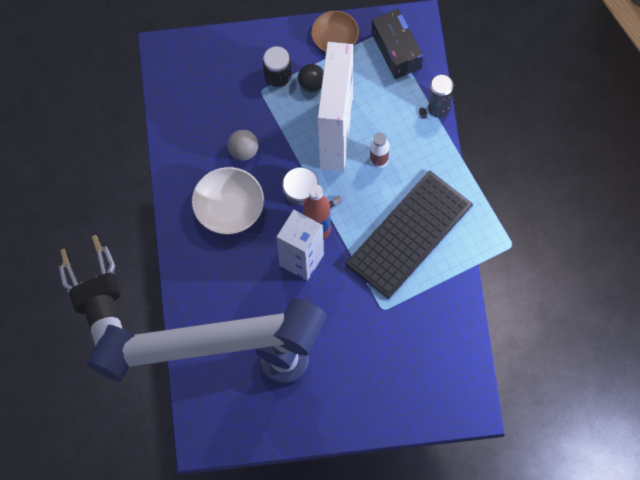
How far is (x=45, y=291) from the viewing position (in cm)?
507.6

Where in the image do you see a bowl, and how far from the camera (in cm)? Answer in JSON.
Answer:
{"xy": [228, 200], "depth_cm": 431.1}

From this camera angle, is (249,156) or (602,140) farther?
(602,140)

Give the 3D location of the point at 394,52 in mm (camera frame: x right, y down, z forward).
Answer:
(174, -437, 4353)

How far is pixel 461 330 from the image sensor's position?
419.5cm

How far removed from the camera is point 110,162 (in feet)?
17.08

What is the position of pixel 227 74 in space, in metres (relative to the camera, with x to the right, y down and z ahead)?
(-0.219, -0.392, 4.428)

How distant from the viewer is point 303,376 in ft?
13.63

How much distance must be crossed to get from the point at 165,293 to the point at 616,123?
160.0 centimetres

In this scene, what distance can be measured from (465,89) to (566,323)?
739 mm

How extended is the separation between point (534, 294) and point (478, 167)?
1.308 ft

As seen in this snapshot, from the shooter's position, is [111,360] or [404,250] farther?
[404,250]

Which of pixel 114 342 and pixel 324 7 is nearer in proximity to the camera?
pixel 114 342

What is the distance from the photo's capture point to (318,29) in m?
4.45

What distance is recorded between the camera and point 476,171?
5.18m

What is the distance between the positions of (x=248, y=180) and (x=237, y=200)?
5.3 cm

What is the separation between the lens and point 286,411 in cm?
413.6

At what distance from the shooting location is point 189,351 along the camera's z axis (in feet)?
12.68
